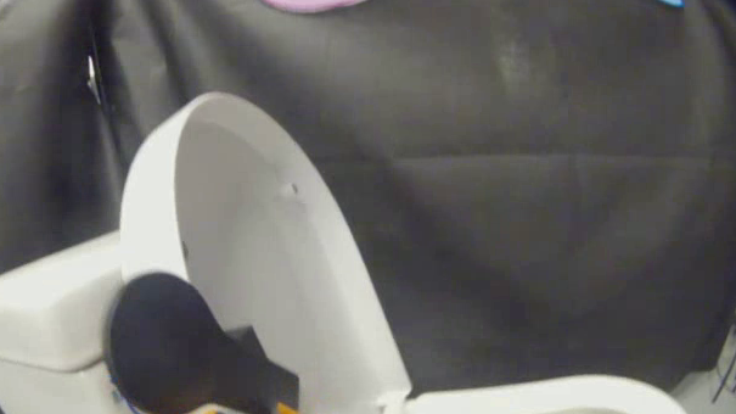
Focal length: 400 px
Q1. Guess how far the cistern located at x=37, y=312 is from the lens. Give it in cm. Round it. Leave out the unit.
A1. 10

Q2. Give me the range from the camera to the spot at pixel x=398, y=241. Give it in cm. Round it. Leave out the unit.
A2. 67

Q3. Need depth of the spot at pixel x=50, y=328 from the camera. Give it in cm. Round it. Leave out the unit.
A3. 10

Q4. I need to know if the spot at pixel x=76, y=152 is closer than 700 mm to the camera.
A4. yes

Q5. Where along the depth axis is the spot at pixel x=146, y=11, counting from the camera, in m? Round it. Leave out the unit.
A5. 0.57

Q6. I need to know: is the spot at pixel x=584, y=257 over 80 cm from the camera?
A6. no

